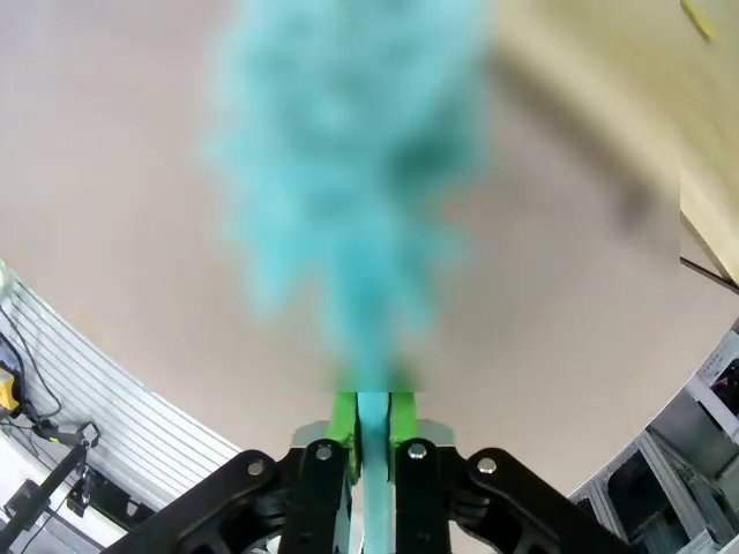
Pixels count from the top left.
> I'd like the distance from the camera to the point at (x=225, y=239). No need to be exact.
367 millimetres
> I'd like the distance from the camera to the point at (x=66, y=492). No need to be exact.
641 millimetres
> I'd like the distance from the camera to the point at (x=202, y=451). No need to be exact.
655 millimetres
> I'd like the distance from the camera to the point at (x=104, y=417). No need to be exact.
662 millimetres
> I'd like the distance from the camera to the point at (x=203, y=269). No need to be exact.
380 millimetres
